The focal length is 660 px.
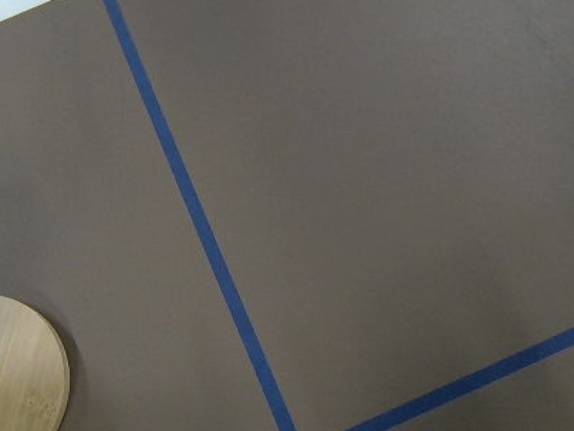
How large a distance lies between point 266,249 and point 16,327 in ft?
0.57

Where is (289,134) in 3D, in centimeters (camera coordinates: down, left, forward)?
(-5.7, -0.2, 47.6)

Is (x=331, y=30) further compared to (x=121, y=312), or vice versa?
(x=331, y=30)

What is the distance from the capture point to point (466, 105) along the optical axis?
1.550ft

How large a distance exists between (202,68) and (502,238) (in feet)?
0.81

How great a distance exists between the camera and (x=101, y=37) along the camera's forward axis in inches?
20.30

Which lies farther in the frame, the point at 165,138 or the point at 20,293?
the point at 165,138

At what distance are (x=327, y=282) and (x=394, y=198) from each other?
7.4 cm

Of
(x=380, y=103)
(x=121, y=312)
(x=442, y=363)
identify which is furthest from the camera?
(x=380, y=103)

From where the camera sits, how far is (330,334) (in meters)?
0.42

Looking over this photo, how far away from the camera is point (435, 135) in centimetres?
46.7

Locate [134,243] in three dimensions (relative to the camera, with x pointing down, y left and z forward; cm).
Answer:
(2.0, 10.6, 45.6)

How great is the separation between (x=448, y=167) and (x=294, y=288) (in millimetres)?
135

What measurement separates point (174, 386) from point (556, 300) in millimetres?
252

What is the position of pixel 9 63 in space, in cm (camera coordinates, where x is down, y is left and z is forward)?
(-11.6, 21.3, 51.4)

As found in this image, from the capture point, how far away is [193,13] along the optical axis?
1.695 feet

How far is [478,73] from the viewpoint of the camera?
1.576 ft

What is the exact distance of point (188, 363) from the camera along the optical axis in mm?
426

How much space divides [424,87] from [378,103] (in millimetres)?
34

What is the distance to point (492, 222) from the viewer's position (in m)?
0.44

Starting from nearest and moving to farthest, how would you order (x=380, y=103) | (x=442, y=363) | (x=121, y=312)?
(x=442, y=363) < (x=121, y=312) < (x=380, y=103)

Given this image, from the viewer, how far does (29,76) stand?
1.670ft

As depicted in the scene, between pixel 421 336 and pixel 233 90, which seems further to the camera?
pixel 233 90
